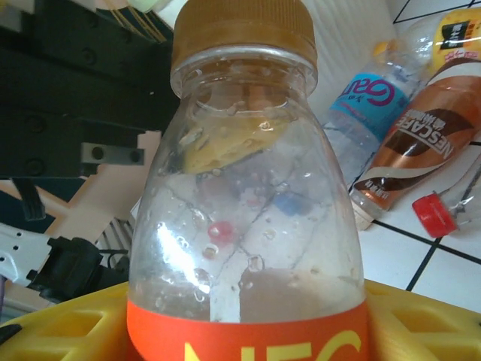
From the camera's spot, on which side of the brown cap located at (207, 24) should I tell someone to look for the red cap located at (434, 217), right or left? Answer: Right.
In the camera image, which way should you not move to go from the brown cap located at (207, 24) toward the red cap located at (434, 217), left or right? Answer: Left.
